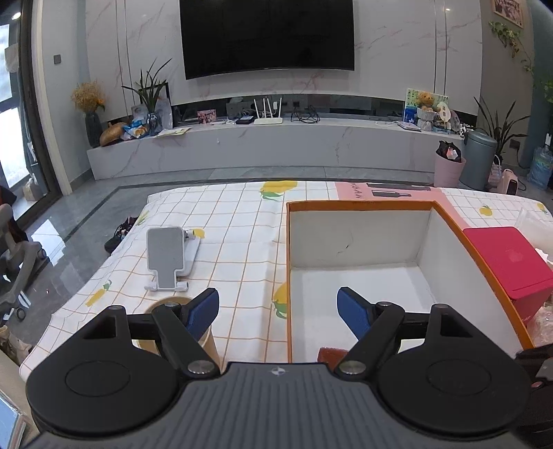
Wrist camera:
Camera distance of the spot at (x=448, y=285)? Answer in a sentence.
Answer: I'd say 0.271 metres.
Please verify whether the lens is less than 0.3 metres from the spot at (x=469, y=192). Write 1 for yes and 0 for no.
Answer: 0
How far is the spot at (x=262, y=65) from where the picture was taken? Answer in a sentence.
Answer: I'd estimate 1.459 metres.
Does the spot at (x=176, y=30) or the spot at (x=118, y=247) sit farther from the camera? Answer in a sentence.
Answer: The spot at (x=176, y=30) lies farther out.
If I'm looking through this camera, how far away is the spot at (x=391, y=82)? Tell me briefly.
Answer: Maybe 1.495 metres.
